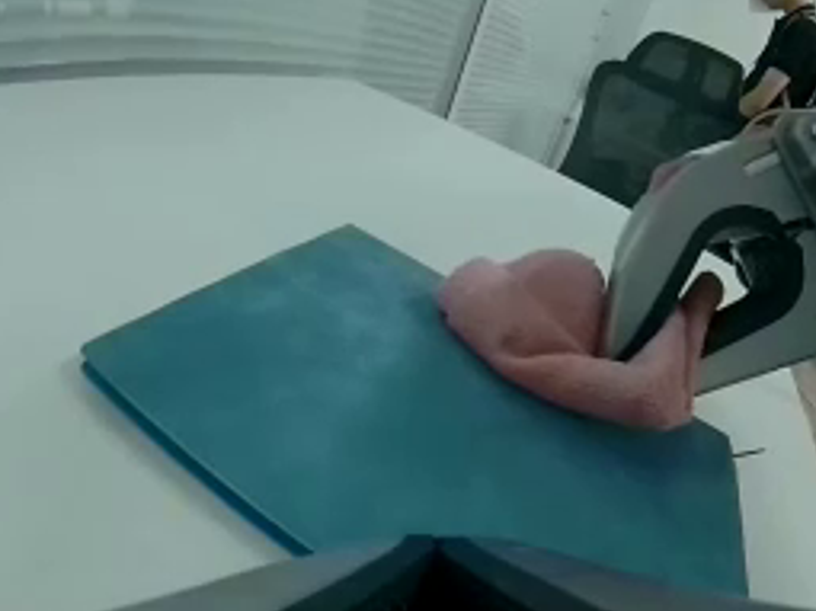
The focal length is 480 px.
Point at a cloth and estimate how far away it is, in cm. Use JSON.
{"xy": [526, 324], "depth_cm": 18.6}
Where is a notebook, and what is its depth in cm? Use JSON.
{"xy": [347, 404], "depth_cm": 14.9}
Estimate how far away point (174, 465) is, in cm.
11.6
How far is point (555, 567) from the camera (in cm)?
9.2
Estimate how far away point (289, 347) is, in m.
0.16
